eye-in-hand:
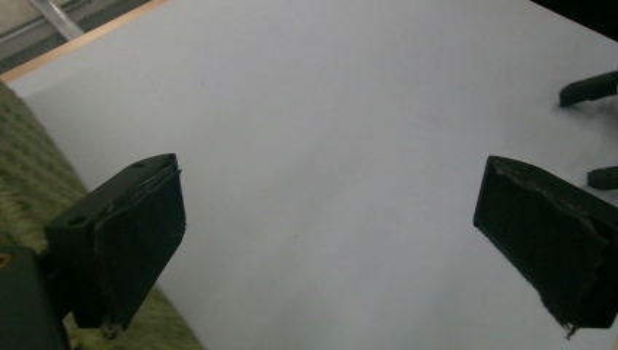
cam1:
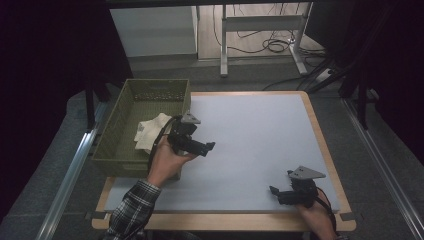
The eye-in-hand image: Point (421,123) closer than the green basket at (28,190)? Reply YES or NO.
NO
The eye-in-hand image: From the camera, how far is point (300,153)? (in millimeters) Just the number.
270
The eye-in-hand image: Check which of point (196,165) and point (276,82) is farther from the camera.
point (276,82)
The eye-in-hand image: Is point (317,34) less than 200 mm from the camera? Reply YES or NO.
NO
